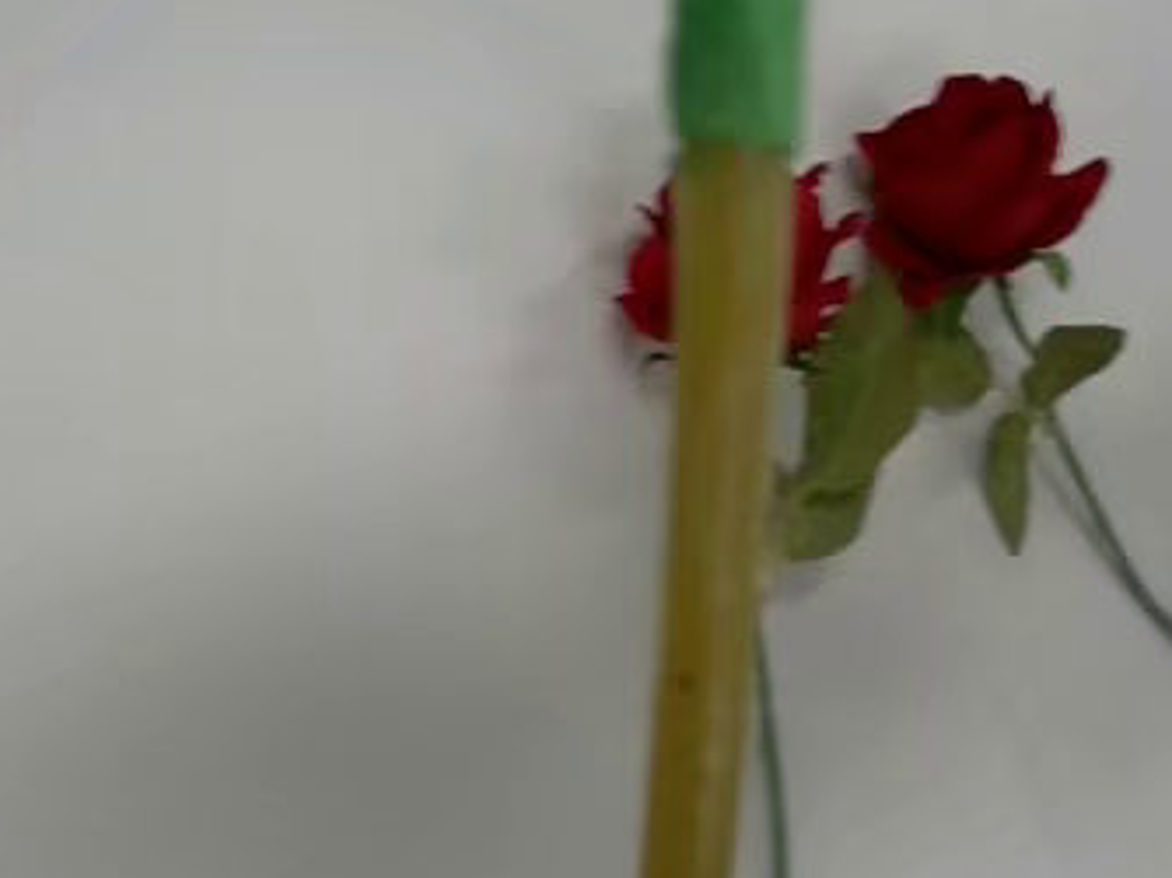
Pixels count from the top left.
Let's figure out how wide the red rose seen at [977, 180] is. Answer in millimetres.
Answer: About 82 millimetres.
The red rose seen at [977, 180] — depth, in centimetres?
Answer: About 50 centimetres.
